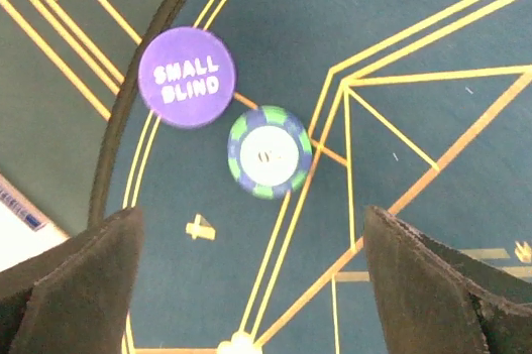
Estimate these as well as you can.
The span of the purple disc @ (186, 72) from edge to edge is 1.9 in.
